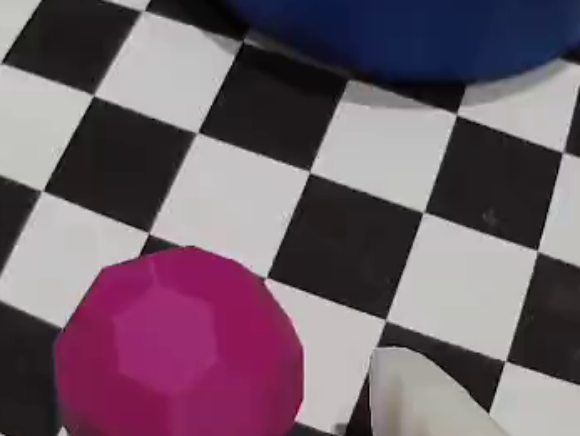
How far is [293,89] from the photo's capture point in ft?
0.527

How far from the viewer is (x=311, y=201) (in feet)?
0.498

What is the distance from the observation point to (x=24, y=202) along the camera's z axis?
150 mm

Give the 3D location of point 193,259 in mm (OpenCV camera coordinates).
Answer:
(-13, 5, 119)

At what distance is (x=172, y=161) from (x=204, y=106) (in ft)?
0.039

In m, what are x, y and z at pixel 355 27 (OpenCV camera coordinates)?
(0.011, -0.031, 0.149)

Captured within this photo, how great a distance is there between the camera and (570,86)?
0.535 feet

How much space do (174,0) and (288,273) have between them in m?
0.058

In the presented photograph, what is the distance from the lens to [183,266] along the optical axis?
0.381 feet

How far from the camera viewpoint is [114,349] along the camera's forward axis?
0.109m

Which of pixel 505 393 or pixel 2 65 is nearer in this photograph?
pixel 505 393

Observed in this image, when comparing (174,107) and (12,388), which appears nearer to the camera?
(12,388)

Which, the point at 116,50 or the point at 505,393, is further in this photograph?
the point at 116,50

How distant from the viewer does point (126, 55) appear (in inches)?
6.38

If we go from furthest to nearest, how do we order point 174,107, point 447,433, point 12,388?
1. point 174,107
2. point 12,388
3. point 447,433

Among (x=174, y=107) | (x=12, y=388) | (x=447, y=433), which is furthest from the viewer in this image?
(x=174, y=107)

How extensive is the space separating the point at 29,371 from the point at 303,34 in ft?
0.239

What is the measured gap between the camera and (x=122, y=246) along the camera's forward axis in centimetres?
14.8

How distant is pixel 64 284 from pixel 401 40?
6.8 cm

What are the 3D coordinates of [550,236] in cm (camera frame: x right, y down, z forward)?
(4.4, 0.3, 15.1)

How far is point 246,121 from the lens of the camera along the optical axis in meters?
0.158
